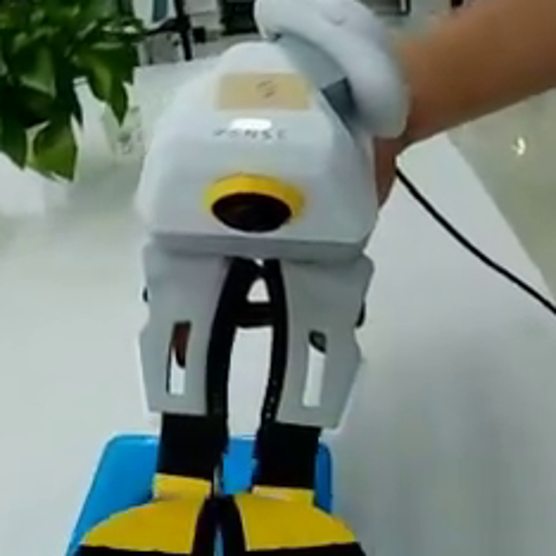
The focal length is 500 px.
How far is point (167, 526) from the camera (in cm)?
9.3
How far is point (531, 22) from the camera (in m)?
0.20
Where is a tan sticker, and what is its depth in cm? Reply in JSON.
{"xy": [243, 89], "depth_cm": 13.3}
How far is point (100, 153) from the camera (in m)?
0.89
